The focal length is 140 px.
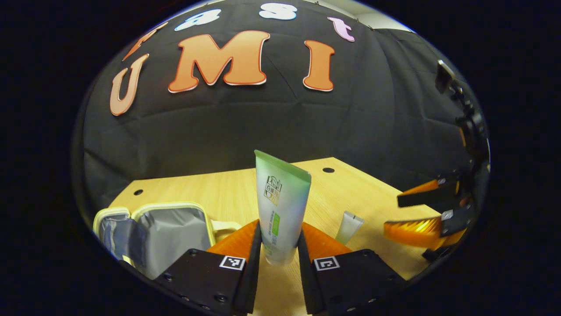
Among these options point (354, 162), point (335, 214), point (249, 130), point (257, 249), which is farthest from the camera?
point (354, 162)

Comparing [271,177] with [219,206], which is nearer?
[271,177]

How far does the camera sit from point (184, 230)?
23.1 cm

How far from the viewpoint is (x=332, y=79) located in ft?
1.623

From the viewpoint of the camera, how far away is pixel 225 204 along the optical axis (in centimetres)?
37.2

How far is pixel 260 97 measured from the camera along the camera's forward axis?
466 millimetres

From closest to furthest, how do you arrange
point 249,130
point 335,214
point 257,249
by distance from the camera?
point 257,249 < point 335,214 < point 249,130

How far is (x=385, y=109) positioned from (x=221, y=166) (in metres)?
0.930

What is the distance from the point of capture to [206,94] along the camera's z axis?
39.7 cm

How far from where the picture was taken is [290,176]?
0.082m

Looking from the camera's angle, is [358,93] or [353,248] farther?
[358,93]

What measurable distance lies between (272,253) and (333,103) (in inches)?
25.58

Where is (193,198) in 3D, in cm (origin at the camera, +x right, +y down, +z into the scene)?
(-29.2, 15.0, 38.4)

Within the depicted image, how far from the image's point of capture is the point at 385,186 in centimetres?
41.5

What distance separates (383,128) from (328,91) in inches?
16.46

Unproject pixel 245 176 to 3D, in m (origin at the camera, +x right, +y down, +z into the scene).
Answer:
(-0.140, 0.078, 0.539)

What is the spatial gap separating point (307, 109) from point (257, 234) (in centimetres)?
55.0

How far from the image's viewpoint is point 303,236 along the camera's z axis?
0.105m

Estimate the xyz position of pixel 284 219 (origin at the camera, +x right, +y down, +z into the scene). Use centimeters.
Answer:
(0.3, 4.9, 9.1)

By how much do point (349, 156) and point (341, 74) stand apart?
1.634ft

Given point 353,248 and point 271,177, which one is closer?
point 271,177

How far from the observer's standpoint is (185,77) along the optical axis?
0.330 meters

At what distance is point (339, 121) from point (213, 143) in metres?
0.578
